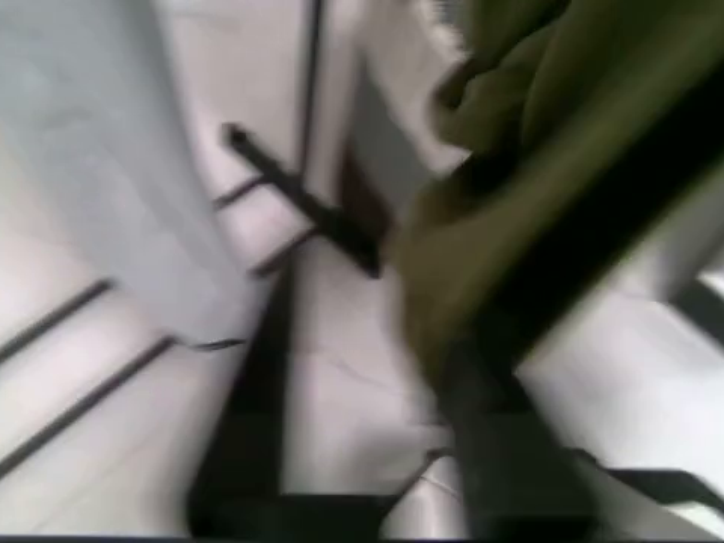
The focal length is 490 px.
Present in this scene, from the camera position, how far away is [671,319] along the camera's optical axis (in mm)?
890

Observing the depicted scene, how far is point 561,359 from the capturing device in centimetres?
82.0

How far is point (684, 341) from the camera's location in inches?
34.40

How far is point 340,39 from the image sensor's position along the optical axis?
1088 mm

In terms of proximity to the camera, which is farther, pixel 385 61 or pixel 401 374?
pixel 401 374

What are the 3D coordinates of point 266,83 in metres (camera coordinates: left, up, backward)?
(0.198, 0.388, -0.997)

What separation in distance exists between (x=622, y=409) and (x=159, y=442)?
0.703 meters

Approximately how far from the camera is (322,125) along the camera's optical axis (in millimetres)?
957

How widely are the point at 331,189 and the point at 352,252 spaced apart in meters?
0.129

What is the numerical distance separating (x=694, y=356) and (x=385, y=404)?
1.743 ft

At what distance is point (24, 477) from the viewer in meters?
0.610

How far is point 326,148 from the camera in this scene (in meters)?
0.927

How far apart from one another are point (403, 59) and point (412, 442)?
521 mm

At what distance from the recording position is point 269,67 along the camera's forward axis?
1.023m

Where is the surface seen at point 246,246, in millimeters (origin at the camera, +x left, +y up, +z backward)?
(195, 42, -814)

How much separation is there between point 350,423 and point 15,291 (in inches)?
21.81

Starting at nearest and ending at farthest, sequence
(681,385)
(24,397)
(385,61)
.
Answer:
(385,61)
(24,397)
(681,385)

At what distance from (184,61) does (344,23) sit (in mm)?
374

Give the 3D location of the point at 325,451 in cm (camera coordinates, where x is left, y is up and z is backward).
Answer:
(5.4, -26.0, -70.5)

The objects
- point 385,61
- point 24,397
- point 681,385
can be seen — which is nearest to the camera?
point 385,61

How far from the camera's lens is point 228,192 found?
0.854 meters

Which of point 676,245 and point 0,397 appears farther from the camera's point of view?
point 676,245
